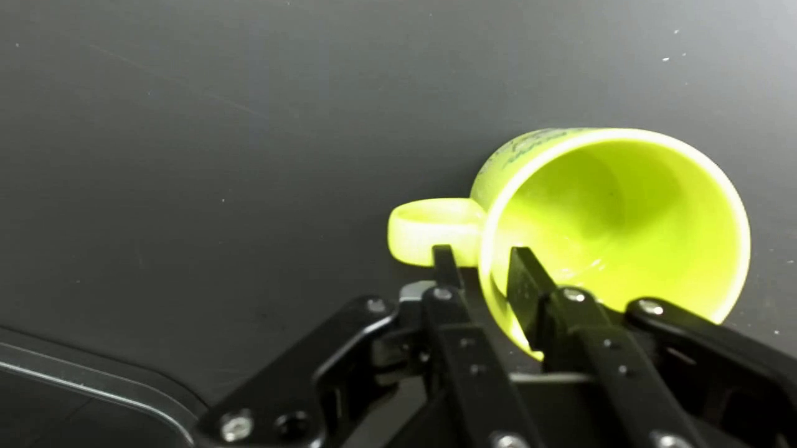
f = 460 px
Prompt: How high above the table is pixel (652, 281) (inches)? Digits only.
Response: 2

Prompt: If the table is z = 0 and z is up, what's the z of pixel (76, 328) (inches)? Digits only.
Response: 0

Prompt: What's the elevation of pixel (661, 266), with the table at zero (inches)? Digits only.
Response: 2

